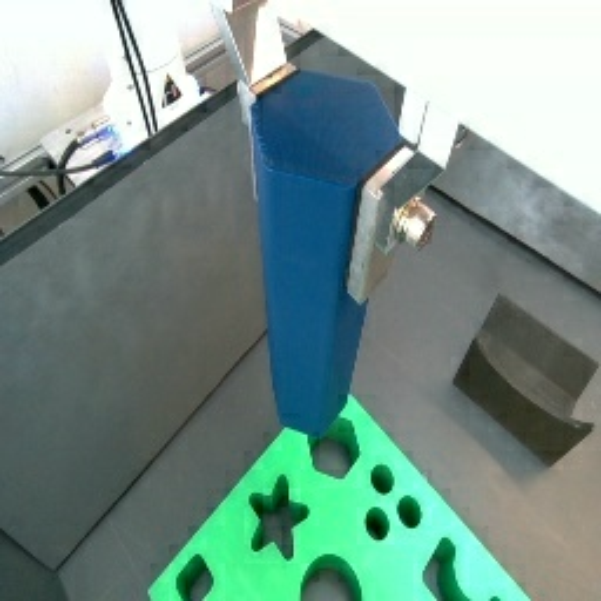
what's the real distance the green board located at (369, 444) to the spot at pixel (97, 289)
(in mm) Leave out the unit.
301

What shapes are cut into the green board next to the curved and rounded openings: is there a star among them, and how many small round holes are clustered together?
Yes, there is a star-shaped cutout, and three small round holes are clustered together.

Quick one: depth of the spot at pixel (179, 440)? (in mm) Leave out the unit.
424

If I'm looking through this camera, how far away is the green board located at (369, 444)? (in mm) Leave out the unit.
365

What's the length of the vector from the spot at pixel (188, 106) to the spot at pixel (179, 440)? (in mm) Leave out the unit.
398

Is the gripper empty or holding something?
Holding something

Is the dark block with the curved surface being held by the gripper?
No, the dark curved block is resting on the grey surface.

